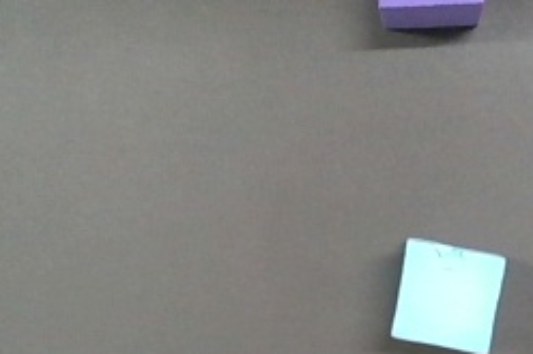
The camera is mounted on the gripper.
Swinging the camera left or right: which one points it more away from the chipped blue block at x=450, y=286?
Left.
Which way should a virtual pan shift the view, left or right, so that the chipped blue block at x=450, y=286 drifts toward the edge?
Left.
